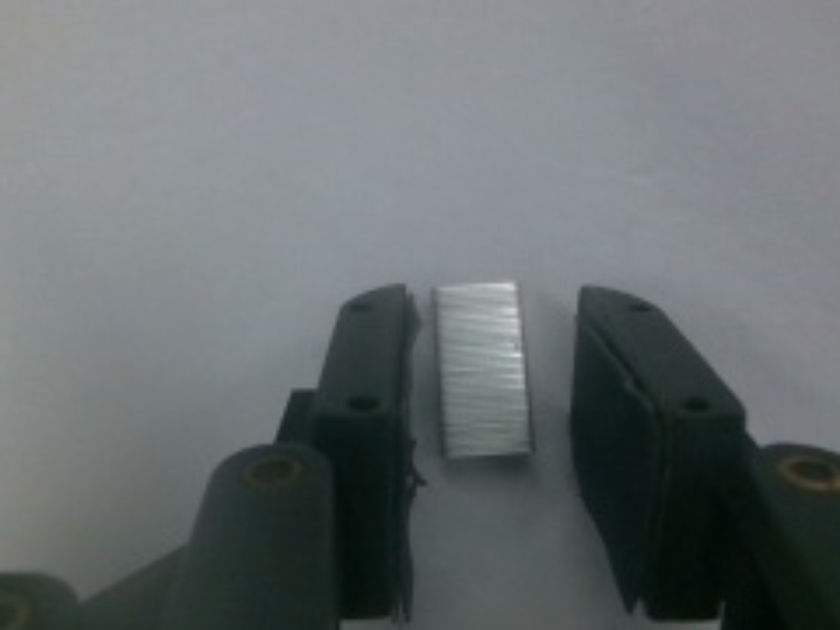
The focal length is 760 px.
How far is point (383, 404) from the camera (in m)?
0.07
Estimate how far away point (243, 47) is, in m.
0.13
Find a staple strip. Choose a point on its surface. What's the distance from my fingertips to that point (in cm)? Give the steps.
Where the fingertips would meet: pixel (485, 358), depth ≈ 11.2 cm
Staple strip: pixel (484, 369), depth ≈ 11.3 cm
Ahead = object depth - fingertip depth = 11.3 - 11.2 = 0.1 cm
Right of the fingertips ≈ 0.0 cm
Down from the fingertips ≈ 0.2 cm
Distance = sqrt(ahead^2 + right^2 + down^2) = sqrt(0.1^2 + 0.0^2 + 0.2^2) = 0.2 cm
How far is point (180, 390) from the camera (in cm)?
11.8
